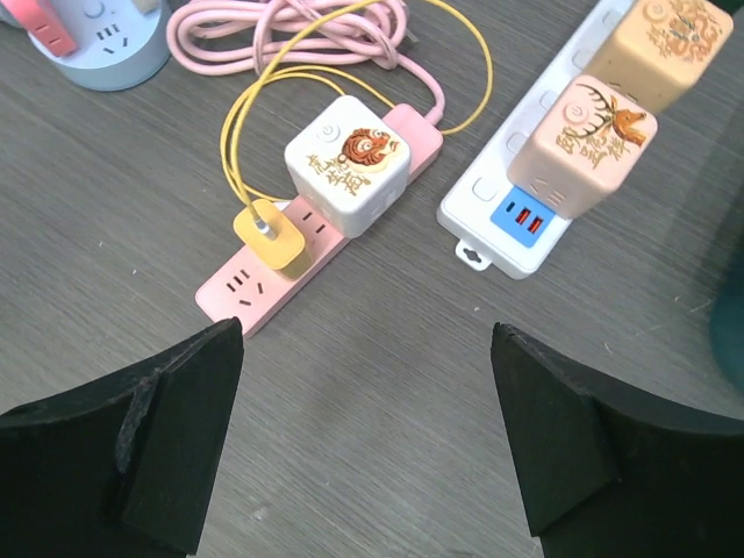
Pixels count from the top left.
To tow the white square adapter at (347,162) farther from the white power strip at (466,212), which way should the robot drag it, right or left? left
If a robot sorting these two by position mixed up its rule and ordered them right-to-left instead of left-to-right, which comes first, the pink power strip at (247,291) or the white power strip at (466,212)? the white power strip
